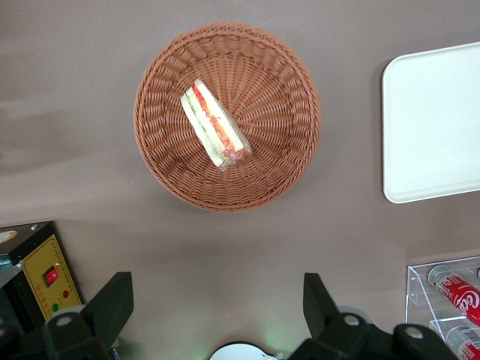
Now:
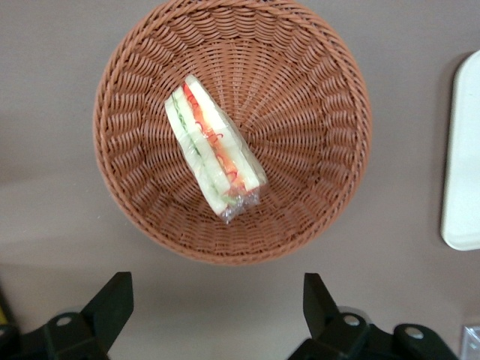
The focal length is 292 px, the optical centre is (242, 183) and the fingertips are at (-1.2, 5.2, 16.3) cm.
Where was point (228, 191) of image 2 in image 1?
[224, 151]
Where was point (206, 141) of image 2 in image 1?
[209, 122]
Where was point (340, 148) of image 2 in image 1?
[302, 128]
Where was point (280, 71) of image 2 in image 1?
[258, 75]
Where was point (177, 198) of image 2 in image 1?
[189, 166]
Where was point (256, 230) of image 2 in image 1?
[246, 188]
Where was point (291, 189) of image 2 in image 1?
[270, 158]
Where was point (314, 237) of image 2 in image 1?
[285, 190]
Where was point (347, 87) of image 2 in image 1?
[302, 85]
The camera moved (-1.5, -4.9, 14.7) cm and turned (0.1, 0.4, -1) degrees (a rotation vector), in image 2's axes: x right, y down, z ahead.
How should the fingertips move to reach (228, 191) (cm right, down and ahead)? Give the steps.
In image 1: (224, 151)
Lens distortion: small
With the camera's turn undone = (224, 151) rotated by (-0.1, -0.4, 1) degrees = (223, 151)
Disparity in y = 151 − 191 = -40 px
Pixels from centre = 151 − 183 = -32 px
Depth = (focal length × move down − pixels from centre × move ahead) / disparity = (292 × (-4.9) − (-32) × 14.7) / (-40) = (-1430.8 − (-470.4)) / (-40) = -960.4 / (-40) = 24.0 cm
Right of the camera = (x − centre x) × depth / focal length = (228 − 242) × 24.0 / 292 = -1.2 cm
Down from the camera = (y − centre y) × depth / focal length = (191 − 183) × 24.0 / 292 = 0.7 cm
From the fingertips = (right, down, depth) − fingertips = (-1.2, 0.7, 24.0) − (-1.2, 5.2, 16.3) = (0.0, -4.5, 7.7) cm
Between the fingers? no
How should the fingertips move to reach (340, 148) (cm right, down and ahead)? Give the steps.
In image 1: (302, 128)
Lens distortion: small
With the camera's turn undone = (302, 128) rotated by (-0.1, -0.4, 1) degrees = (301, 130)
Disparity in x = 301 − 340 = -39 px
Pixels from centre = 301 − 242 = 59 px
Depth = (focal length × move right − pixels from centre × move ahead) / disparity = (292 × (-1.5) − 59 × 14.7) / (-39) = (-438 − 867.3) / (-39) = -1305.3 / (-39) = 33.5 cm
Right of the camera = (x − centre x) × depth / focal length = (340 − 242) × 33.5 / 292 = 11.2 cm
Down from the camera = (y − centre y) × depth / focal length = (148 − 183) × 33.5 / 292 = -4.0 cm
From the fingertips = (right, down, depth) − fingertips = (11.2, -4.0, 33.5) − (-1.2, 5.2, 16.3) = (12.4, -9.2, 17.2) cm
Between the fingers? no
